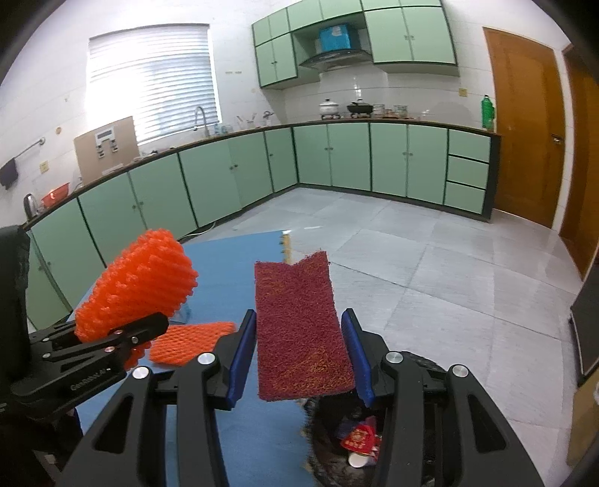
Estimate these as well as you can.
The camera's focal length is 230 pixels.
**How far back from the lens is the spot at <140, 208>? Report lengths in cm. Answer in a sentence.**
Seen from the camera, the spot at <140, 208> lies at a depth of 137.7 cm.

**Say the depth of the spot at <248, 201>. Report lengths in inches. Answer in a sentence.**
The spot at <248, 201> has a depth from the camera of 85.3 in.

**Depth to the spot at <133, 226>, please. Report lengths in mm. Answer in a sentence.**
The spot at <133, 226> is at a depth of 1369 mm.

